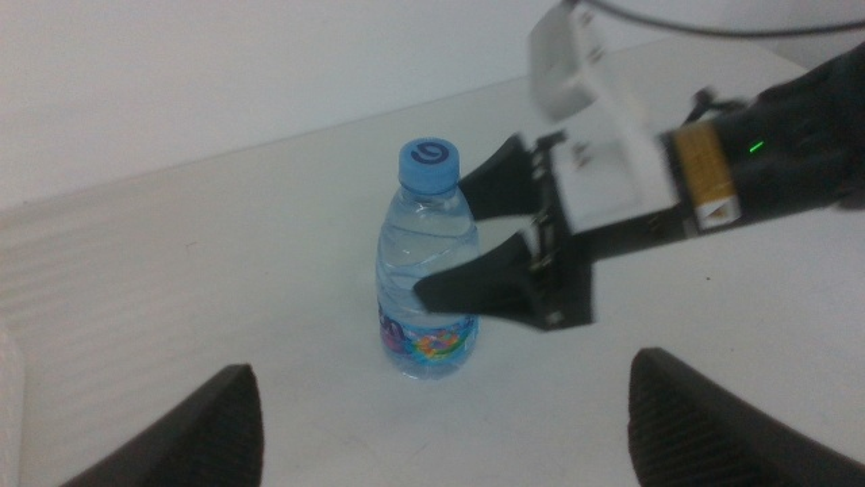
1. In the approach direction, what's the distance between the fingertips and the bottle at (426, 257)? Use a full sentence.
In the pointing direction, the distance still to close between the jaws and the bottle at (426, 257) is 0.218 metres.
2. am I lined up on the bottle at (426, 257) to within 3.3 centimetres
no
